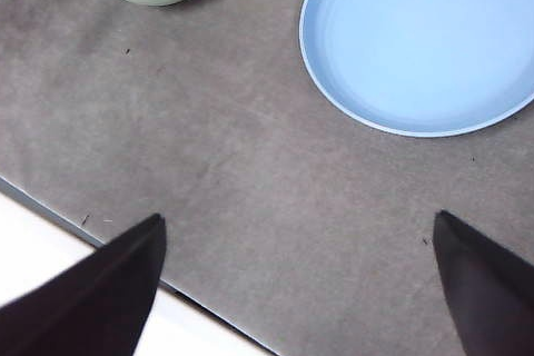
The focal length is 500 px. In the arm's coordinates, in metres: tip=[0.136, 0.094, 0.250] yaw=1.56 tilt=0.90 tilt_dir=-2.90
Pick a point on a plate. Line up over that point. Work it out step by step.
Plate: pixel (436, 21)
Where the gripper would land: (405, 321)
Gap right in the image ≈ 0.046 m
Gap up in the image ≈ 0.219 m
Image right, in the arm's axes = (cos(yaw), sin(yaw)) = (cos(1.56), sin(1.56)) = (0.011, 1.000)
Image up, in the arm's axes = (-sin(yaw), cos(yaw)) = (-1.000, 0.011)
Move = gap right × image right + gap up × image up = 0.046 × (0.011, 1.000) + 0.219 × (-1.000, 0.011) = (-0.218, 0.048) m
Target = tip + move = (0.136, 0.094) + (-0.218, 0.048) = (-0.082, 0.142) m
Length of the move = √((-0.218)² + 0.048²) = 0.223 m
Already lined up (within 0.02 m)? 0.223 ≥ 0.02, so no
